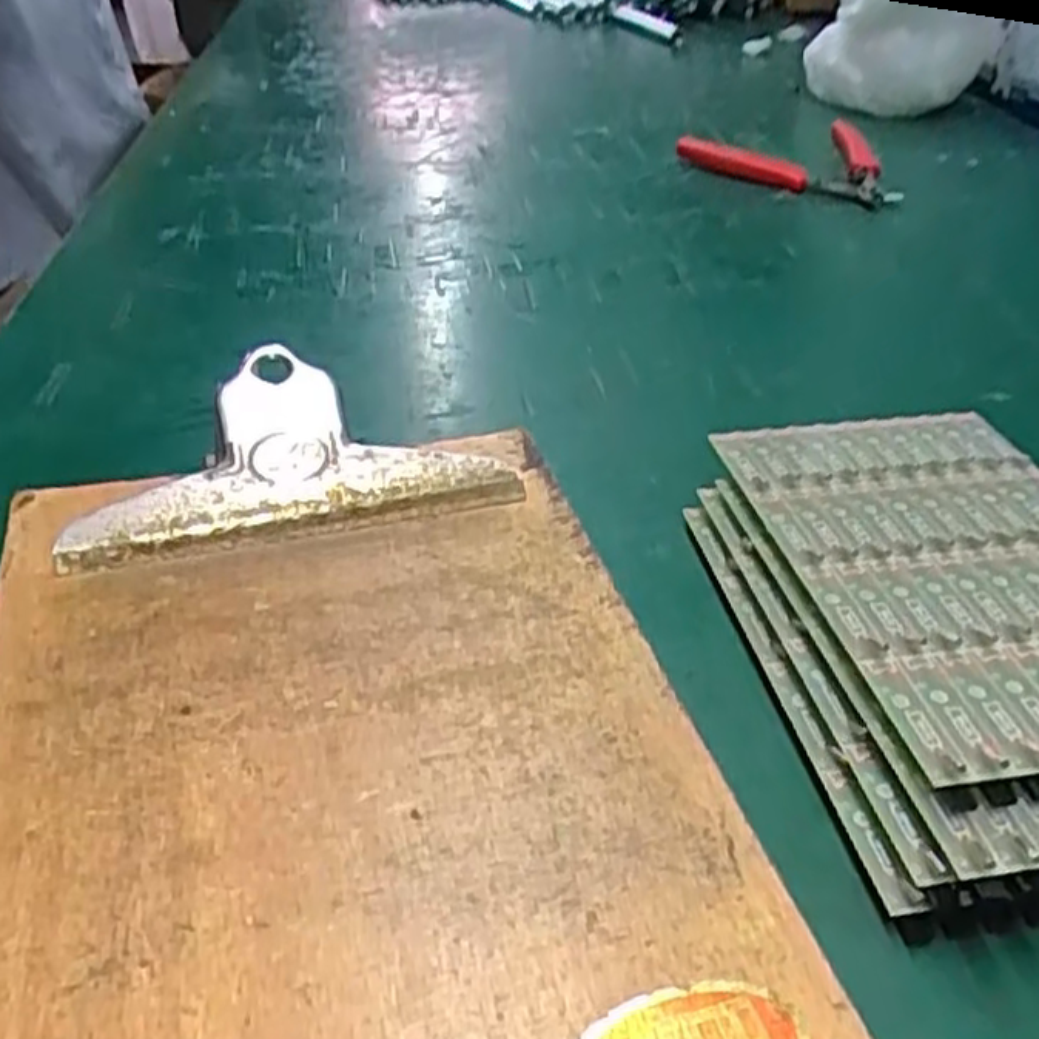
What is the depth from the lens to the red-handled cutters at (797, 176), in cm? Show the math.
Edges: (674, 148), (904, 195)
Actual size parallel to the image plane ≈ 12.7 cm
Apparent size = √((904 - 674)² + (195 - 148)²) = 235 px
Focal length ≈ 1040 px
Depth = focal length · actual size / apparent size = 1040 · 12.7 / 235 = 56.2 cm
